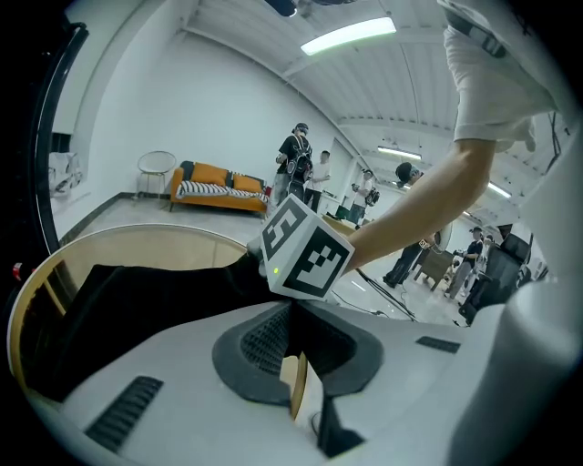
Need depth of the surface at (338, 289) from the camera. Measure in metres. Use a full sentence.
From where the picture was taken, the surface at (338, 289) is about 1.16 meters away.

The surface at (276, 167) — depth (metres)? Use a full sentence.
The estimated depth of the surface at (276, 167) from the camera is 2.73 meters.

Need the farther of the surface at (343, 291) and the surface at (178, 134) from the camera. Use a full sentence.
Of the surface at (343, 291) and the surface at (178, 134), the one sitting further away is the surface at (178, 134).

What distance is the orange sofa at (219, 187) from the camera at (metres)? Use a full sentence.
The orange sofa at (219, 187) lies at roughly 1.79 meters from the camera.

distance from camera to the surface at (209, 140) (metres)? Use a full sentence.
The surface at (209, 140) sits 1.77 meters from the camera.

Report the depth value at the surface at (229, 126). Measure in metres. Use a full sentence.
The surface at (229, 126) appears at a camera distance of 1.85 meters.

